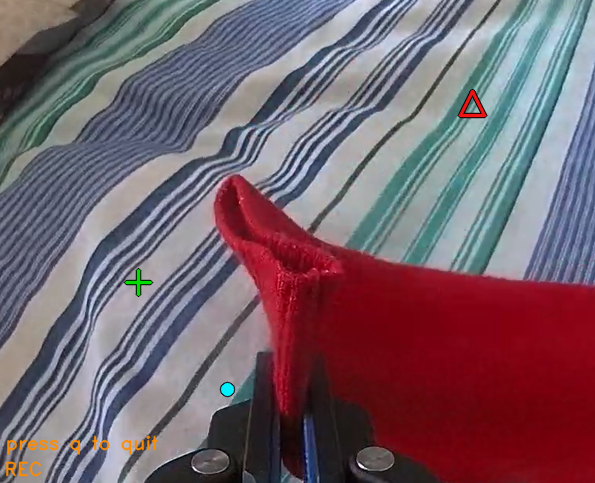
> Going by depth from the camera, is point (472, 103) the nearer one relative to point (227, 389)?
no
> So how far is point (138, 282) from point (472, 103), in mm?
Best guess: 163 millimetres.
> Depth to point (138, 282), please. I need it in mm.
155 millimetres, roughly.
